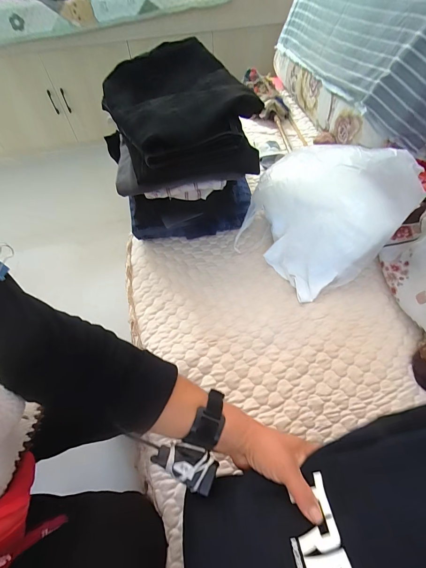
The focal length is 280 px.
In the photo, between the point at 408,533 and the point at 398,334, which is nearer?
the point at 408,533

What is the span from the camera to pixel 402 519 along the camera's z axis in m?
0.253

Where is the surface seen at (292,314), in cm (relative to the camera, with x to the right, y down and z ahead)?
(15.8, 6.0, 56.1)

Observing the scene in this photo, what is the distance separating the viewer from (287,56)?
0.927 metres

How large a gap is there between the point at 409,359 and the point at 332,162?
0.382 meters

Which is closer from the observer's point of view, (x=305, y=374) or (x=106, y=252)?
(x=305, y=374)

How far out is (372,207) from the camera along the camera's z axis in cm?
51.5

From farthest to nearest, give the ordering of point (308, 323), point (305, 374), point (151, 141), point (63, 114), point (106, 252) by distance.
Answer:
point (106, 252)
point (63, 114)
point (308, 323)
point (305, 374)
point (151, 141)

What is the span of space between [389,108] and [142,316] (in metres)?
0.716

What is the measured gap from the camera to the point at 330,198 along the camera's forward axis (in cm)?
52.4

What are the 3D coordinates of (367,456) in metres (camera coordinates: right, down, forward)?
(0.161, 0.180, 0.297)

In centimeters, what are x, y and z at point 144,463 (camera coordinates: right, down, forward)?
(-10.7, 27.9, 44.4)

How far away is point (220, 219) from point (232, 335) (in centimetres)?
26.1

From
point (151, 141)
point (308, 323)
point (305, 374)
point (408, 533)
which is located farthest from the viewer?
point (308, 323)

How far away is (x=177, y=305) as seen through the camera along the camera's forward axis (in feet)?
1.887

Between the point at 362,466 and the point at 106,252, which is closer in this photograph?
the point at 362,466

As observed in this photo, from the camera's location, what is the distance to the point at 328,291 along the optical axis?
57.7cm

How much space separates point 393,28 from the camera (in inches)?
24.31

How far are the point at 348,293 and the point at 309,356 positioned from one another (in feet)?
0.533

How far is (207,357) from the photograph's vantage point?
0.516 m

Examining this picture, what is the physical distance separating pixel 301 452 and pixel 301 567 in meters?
0.099

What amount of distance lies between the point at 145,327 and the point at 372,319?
0.441 metres

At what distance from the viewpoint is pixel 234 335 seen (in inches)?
21.27
